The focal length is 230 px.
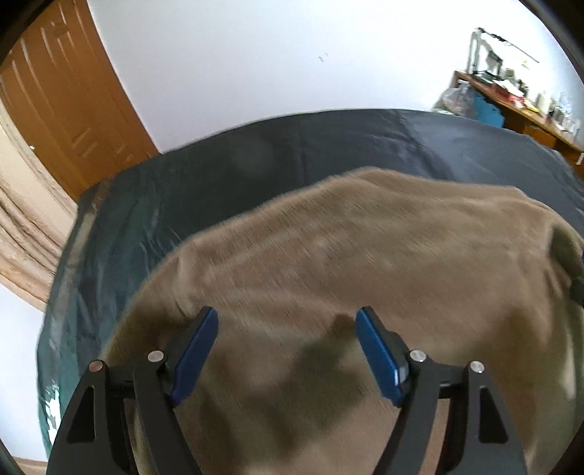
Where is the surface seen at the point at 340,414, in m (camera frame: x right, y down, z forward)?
(0.025, 0.087, 0.088)

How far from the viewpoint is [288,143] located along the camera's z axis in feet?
0.889

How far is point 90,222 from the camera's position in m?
0.262

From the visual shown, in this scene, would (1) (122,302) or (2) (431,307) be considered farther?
(1) (122,302)

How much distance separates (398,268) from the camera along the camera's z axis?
126mm

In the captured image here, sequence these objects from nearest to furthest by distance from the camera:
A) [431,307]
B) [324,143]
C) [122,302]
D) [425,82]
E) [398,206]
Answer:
[431,307] < [398,206] < [122,302] < [324,143] < [425,82]

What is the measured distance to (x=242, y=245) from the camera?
0.140 metres

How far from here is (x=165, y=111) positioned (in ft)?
3.277

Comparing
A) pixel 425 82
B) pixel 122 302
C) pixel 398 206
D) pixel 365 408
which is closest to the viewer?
pixel 365 408

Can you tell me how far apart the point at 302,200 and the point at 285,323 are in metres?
0.079

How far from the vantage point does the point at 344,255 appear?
0.134 metres

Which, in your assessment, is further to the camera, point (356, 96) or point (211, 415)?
point (356, 96)

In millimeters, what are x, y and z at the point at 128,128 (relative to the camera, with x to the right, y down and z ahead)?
(-879, -617, 923)

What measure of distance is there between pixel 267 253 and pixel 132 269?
0.549ft

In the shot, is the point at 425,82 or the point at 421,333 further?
the point at 425,82

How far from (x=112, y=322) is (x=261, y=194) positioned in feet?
0.672

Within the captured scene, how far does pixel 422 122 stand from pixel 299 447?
384 millimetres

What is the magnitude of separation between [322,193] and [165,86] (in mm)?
1254

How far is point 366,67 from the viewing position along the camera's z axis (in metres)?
0.960

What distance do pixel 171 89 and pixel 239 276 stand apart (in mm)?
1267

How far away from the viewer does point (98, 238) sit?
9.40 inches

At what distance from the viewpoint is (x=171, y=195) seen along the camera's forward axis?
25.1 centimetres

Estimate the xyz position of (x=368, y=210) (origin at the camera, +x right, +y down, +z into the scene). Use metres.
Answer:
(0.051, -0.019, 0.149)
